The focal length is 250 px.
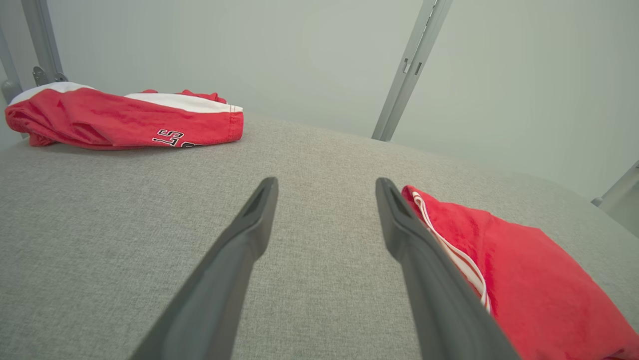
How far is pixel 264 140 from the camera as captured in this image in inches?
13.98

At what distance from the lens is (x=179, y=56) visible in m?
0.610

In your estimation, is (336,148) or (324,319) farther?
(336,148)

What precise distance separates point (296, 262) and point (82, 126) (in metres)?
0.254

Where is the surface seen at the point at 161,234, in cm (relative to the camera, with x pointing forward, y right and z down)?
(19.7, -13.1, 5.1)

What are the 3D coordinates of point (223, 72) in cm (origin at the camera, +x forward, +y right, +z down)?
(64.1, -25.7, -26.7)

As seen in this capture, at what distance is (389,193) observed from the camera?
0.099m

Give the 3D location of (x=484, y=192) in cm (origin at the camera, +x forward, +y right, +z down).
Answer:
(39.7, 27.3, 3.2)

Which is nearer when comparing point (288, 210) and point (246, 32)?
point (288, 210)

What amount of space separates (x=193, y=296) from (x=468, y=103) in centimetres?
83.3

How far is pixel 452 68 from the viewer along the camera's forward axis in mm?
647

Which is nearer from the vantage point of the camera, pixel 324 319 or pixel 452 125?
pixel 324 319

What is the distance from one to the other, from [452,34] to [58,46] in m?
1.003

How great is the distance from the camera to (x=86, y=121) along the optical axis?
0.233m

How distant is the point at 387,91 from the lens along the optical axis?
27.78 inches

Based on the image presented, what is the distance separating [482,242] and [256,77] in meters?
0.625

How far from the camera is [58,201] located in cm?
19.6

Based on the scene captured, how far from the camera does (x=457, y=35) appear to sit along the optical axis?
1.954 ft

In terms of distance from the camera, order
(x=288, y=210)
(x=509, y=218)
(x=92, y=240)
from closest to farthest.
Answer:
(x=92, y=240) < (x=288, y=210) < (x=509, y=218)

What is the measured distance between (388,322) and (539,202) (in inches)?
16.56

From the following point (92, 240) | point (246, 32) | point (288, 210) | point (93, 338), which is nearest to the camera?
point (93, 338)

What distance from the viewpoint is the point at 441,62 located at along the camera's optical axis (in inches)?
25.13

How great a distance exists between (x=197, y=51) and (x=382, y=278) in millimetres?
668
